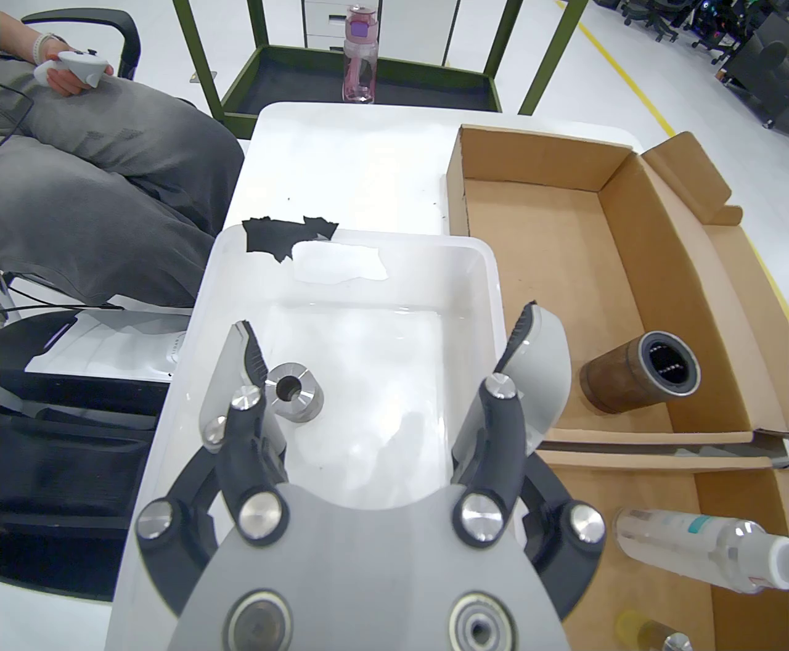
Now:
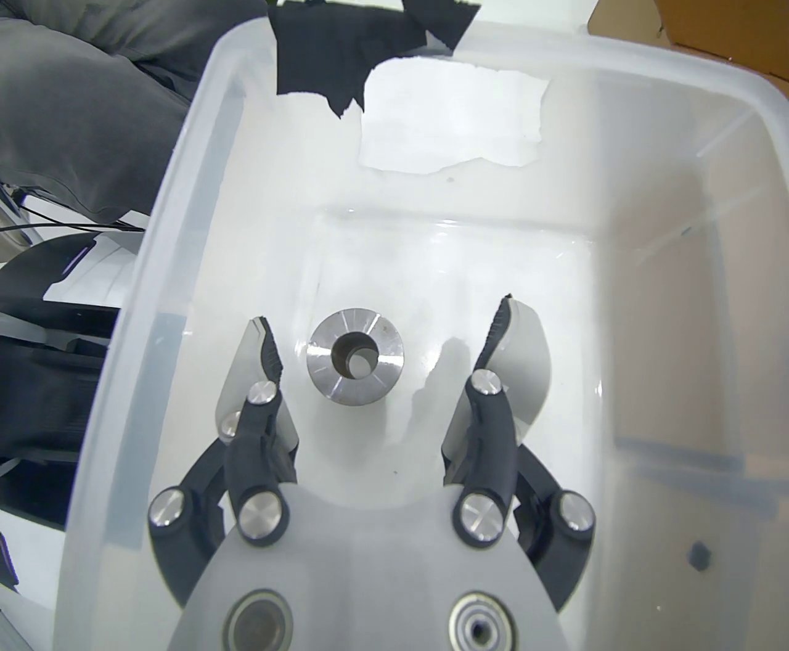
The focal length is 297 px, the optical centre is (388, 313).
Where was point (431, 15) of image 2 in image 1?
[318, 227]
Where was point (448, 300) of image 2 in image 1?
[354, 355]
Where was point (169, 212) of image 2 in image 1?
[196, 321]
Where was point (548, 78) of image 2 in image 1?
[377, 248]
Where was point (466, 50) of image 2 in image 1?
[336, 239]
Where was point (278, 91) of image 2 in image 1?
[247, 251]
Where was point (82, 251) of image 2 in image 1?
[64, 327]
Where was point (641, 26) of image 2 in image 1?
[459, 189]
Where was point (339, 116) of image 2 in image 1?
[279, 262]
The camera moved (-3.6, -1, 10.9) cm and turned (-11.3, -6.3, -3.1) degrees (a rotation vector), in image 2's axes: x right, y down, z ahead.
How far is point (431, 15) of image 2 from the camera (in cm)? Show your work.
Match in image 1: (318, 227)
Lens distortion: too large to triangulate
Depth by eye ≈ 8.6 cm
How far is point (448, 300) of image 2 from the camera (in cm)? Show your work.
Match in image 1: (354, 355)
Lens distortion: small
With the camera's turn undone = (354, 355) rotated by (11.3, 6.3, 3.1) degrees = (386, 295)
Parallax in x = 386 − 448 = -62 px
Pixels from centre = 386 − 388 = -2 px
Depth = (focal length × move right − pixels from centre × move ahead) ÷ parallax = (297 × (-3.6) − (-2) × 10.9) ÷ (-62) = (-1069.2 − (-21.8)) ÷ (-62) = -1047.4 ÷ (-62) = 16.9 cm
